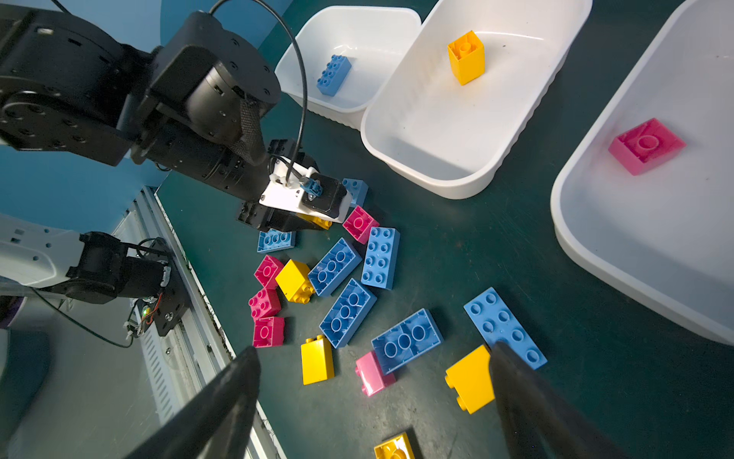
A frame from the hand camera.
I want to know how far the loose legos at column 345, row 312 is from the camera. 29.1 cm
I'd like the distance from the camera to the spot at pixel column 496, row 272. 25.4 cm
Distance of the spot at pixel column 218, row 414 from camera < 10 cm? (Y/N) Y
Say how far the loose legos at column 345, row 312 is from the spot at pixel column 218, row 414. 22.7 cm
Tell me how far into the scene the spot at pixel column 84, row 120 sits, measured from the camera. 15.5 cm
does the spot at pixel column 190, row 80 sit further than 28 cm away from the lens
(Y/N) N
